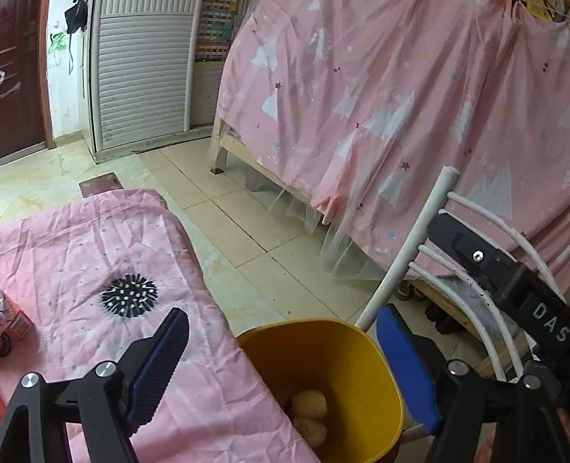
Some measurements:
[request] Find the distance between the round yellow plastic bin and the camera.
[reply] 14.6in
[request] How far off is point (376,40) from whoever took this picture?
[reply] 37.2in
[request] How far off is point (427,284) from whoever took this picture?
[reply] 40.4in
[request] Do you have the pink-clothed worktop in sight?
[reply] yes
